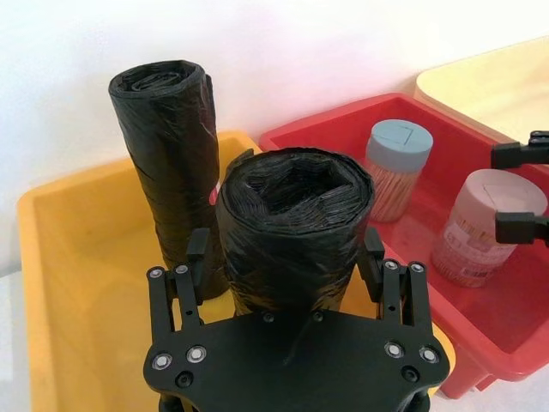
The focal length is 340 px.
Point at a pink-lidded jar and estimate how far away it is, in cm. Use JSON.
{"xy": [467, 255], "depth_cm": 24.8}
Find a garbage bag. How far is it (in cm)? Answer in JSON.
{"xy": [163, 100], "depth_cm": 15.3}
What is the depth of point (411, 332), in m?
0.112
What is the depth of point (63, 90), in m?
0.216
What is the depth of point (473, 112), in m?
0.487
